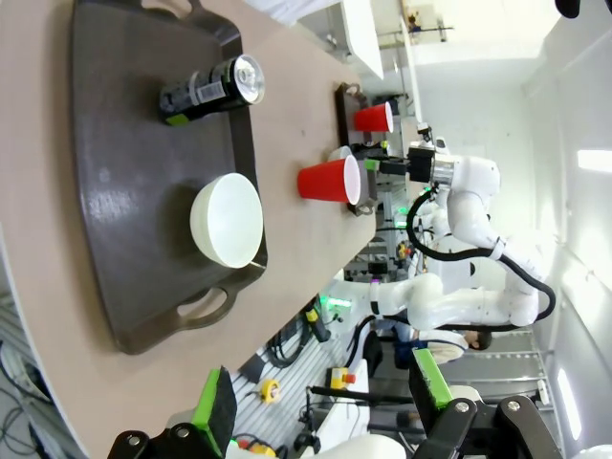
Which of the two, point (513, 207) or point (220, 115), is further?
point (513, 207)

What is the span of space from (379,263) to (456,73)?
2669 mm

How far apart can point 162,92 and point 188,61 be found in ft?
0.278

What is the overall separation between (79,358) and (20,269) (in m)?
0.106

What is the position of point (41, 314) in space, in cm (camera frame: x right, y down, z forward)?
(-22.7, 6.8, 24.3)

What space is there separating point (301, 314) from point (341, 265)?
0.217 m

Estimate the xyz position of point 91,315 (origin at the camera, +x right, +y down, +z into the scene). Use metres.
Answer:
(-0.204, 0.077, 0.294)

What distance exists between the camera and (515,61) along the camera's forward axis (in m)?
3.117

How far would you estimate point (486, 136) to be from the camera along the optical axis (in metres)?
4.280

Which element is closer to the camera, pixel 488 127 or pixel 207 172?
pixel 207 172

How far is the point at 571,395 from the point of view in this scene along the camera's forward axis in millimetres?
2734

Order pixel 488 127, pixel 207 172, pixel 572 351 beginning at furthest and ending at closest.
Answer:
pixel 488 127
pixel 572 351
pixel 207 172

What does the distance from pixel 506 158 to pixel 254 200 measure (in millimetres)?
4920

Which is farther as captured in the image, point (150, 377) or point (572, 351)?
point (572, 351)

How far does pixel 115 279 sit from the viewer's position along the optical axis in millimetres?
319

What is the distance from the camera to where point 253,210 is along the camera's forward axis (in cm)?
43.3

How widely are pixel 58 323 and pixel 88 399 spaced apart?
0.087m

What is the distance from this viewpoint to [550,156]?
11.231 feet

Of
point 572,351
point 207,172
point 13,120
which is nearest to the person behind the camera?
point 13,120

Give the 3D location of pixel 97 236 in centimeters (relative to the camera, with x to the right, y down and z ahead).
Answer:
(-19.6, 0.0, 30.0)

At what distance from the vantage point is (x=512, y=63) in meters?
3.209

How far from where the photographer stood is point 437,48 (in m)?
3.458

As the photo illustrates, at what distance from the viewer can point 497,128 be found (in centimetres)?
416.3
